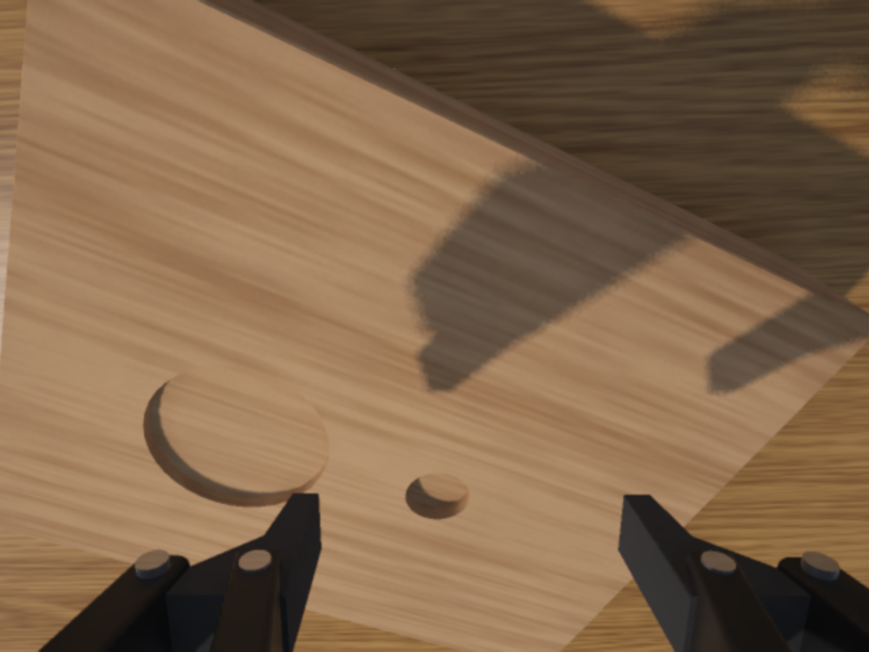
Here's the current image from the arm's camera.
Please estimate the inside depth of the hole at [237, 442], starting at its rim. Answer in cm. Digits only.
0.4

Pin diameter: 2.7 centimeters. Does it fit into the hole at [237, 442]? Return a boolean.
true

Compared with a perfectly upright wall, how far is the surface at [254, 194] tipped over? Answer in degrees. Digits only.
90

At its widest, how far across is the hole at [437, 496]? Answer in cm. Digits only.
1.7

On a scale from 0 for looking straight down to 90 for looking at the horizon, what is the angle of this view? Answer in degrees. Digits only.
30

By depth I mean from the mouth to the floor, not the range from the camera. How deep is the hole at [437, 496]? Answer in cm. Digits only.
0.4

